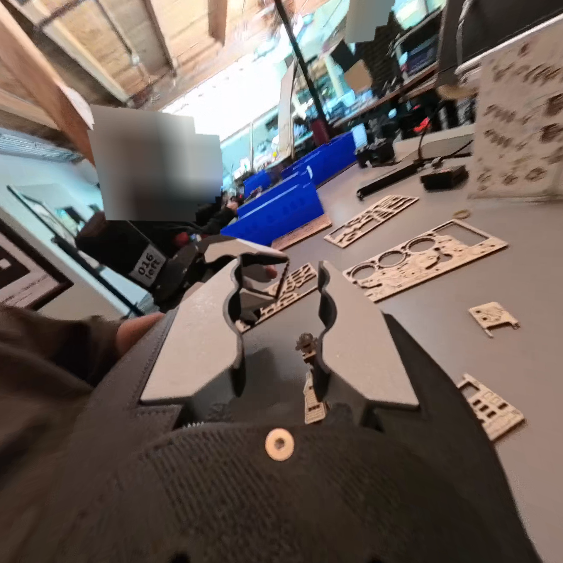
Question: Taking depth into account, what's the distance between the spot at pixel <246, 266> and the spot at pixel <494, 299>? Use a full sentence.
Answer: The real-world distance between the spot at pixel <246, 266> and the spot at pixel <494, 299> is approximately 22.7cm.

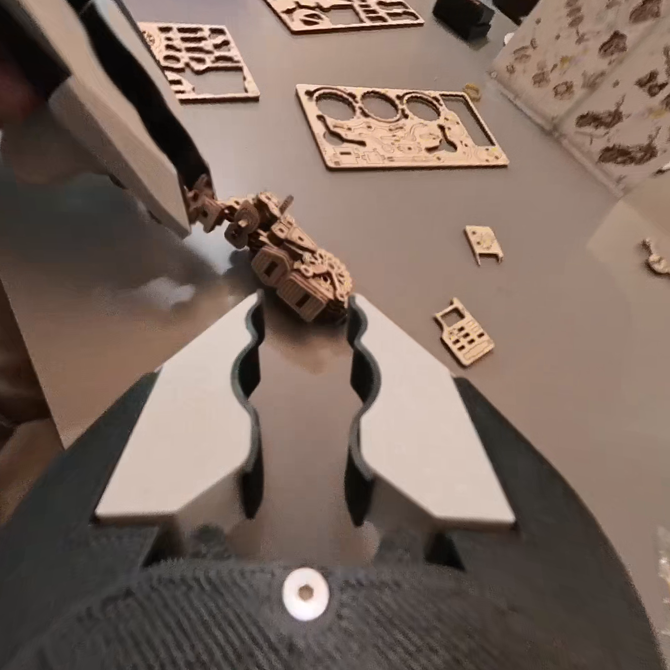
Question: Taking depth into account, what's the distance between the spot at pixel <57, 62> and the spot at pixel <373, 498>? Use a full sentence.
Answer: The real-world distance between the spot at pixel <57, 62> and the spot at pixel <373, 498> is approximately 15.8cm.

